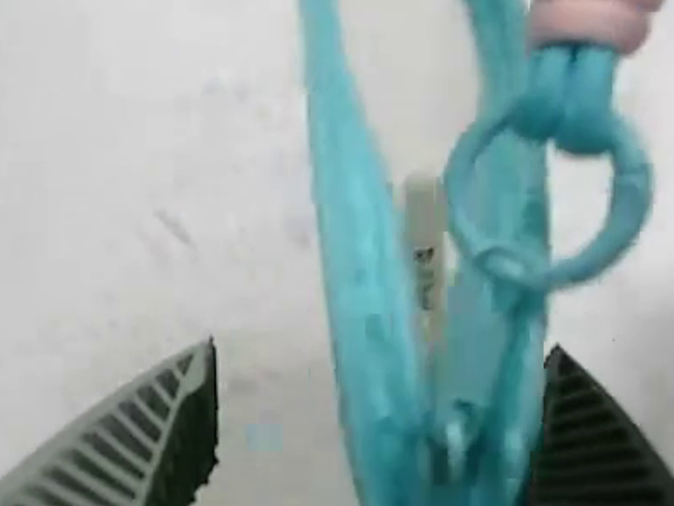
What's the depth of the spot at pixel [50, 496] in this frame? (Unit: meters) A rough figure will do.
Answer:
approximately 0.09 m
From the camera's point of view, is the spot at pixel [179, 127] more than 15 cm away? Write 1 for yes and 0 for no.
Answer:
1
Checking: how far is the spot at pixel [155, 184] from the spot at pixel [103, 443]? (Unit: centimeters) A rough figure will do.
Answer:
approximately 28 cm
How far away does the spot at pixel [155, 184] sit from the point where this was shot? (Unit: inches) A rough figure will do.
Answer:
approximately 14 in
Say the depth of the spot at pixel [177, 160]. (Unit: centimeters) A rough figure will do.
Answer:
approximately 37 cm
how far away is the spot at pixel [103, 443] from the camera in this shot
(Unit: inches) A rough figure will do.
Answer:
approximately 4 in
